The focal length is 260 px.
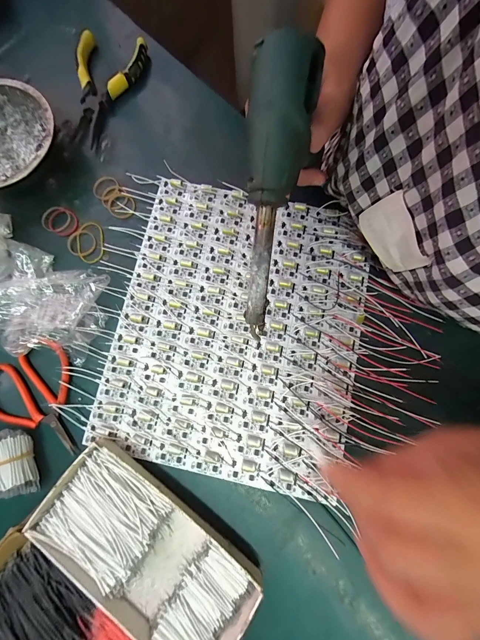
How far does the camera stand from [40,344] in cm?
25.9

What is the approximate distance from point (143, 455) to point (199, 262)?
0.20m

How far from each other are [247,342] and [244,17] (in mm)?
874

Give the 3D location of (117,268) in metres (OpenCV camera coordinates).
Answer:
(-0.130, -0.055, 0.282)

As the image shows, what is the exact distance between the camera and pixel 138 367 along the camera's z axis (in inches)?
10.46

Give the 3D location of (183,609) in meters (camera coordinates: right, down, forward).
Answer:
(-0.047, 0.240, 0.220)

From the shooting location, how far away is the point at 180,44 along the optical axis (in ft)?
1.81

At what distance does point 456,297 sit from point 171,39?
0.69m

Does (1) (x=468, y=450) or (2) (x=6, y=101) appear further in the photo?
(2) (x=6, y=101)

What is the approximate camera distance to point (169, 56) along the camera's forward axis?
31.8cm

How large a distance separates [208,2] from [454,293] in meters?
0.81

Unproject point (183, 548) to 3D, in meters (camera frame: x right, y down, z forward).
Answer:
(-0.050, 0.200, 0.233)

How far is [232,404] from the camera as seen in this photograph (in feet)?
0.84

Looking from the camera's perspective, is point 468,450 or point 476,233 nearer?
point 468,450

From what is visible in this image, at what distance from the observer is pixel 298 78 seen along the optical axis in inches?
5.79

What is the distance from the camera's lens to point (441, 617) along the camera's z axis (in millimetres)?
114

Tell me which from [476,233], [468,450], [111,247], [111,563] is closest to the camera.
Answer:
[468,450]

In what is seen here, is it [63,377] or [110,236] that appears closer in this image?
[63,377]

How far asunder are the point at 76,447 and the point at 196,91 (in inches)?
15.86

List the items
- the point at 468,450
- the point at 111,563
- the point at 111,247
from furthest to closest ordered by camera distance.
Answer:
1. the point at 111,247
2. the point at 111,563
3. the point at 468,450

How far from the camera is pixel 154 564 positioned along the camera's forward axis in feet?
0.76

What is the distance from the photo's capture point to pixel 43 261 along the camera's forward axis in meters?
0.28

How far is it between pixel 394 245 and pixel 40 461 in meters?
0.37
